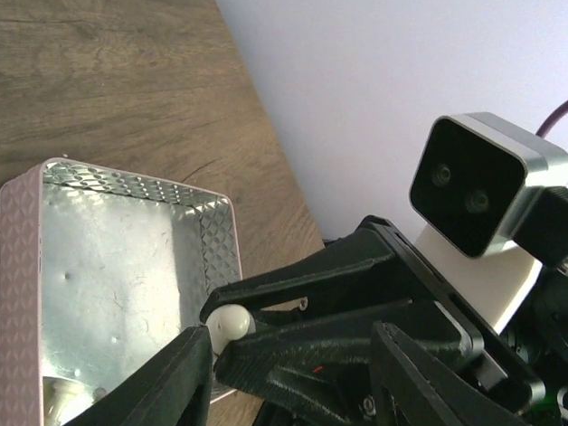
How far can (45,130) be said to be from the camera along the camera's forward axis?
258 mm

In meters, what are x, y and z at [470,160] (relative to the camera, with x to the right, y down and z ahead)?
(0.065, -0.018, 0.122)

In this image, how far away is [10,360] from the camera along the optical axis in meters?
0.19

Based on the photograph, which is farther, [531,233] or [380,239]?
[380,239]

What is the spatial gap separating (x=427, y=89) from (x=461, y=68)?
0.05 meters

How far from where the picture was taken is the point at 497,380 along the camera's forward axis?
0.12 m

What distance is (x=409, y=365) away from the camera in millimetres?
67

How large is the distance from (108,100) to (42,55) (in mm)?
54

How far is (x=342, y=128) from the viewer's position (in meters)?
0.57

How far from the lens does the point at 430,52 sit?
48.4 centimetres

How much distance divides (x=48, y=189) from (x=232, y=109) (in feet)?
0.90

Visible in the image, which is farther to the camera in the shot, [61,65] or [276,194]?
[276,194]

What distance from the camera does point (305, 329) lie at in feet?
0.35

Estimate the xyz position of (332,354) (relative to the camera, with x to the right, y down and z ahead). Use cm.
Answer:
(1.5, 4.3, 10.8)

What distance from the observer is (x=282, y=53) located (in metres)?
0.55

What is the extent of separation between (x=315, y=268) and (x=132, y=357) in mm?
206

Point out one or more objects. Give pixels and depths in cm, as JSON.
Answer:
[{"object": "pink tray", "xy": [19, 269], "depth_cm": 19.9}]

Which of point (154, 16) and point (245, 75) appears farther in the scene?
point (245, 75)
